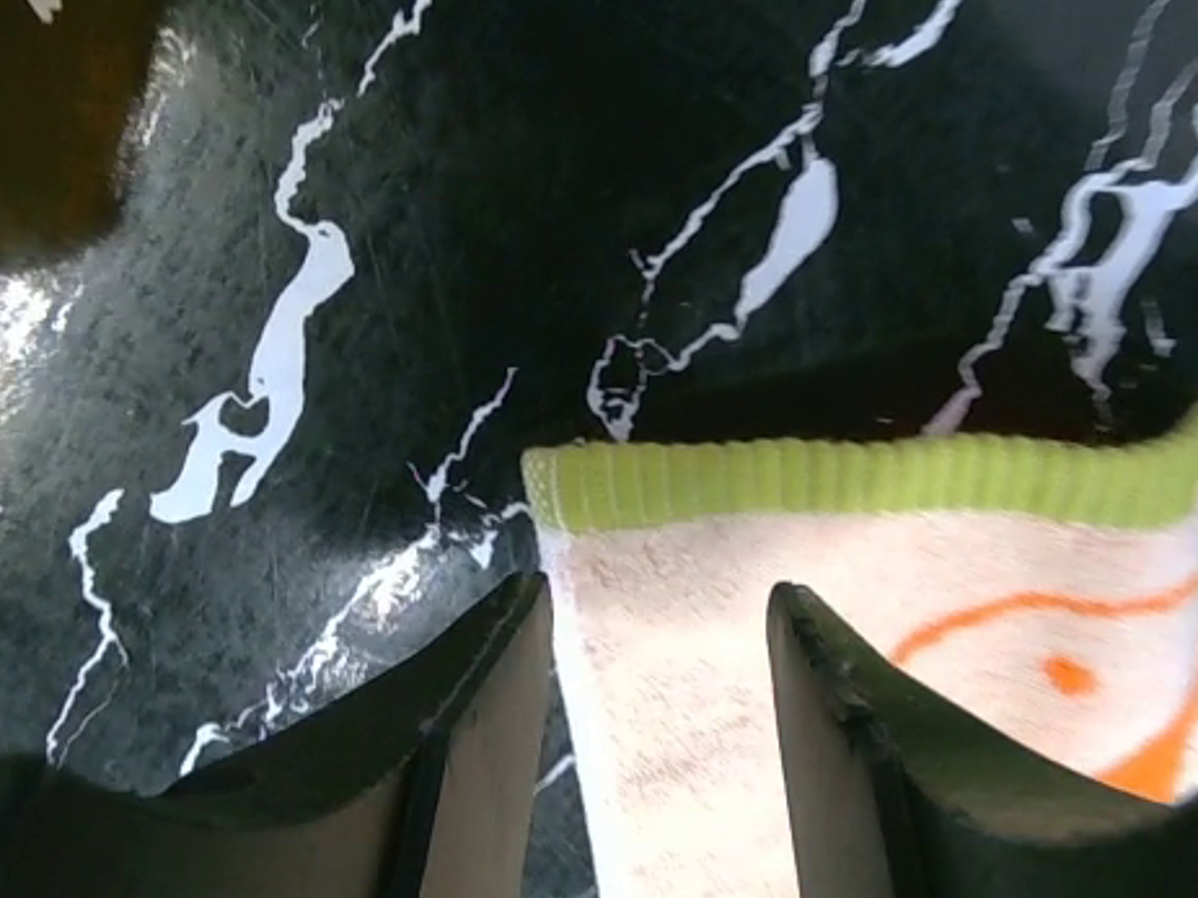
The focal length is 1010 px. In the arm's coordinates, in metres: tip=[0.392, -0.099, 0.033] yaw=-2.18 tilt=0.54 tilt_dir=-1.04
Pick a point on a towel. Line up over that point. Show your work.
Towel: pixel (1124, 606)
Going straight down, the gripper lands at: (629, 550)
Gap right in the image ≈ 0.094 m
Gap up in the image ≈ -0.017 m
Image right, in the arm's axes = (cos(yaw), sin(yaw)) = (cos(-2.18), sin(-2.18)) = (-0.572, -0.820)
Image up, in the arm's axes = (-sin(yaw), cos(yaw)) = (0.820, -0.572)
Move = gap right × image right + gap up × image up = 0.094 × (-0.572, -0.820) + (-0.017) × (0.820, -0.572) = (-0.068, -0.067) m
Goal = tip + move = (0.392, -0.099) + (-0.068, -0.067) = (0.324, -0.166) m
Distance to move = √((-0.068)² + (-0.067)²) = 0.095 m
Lined up before moving (within 0.02 m)? 0.095 ≥ 0.02, so no
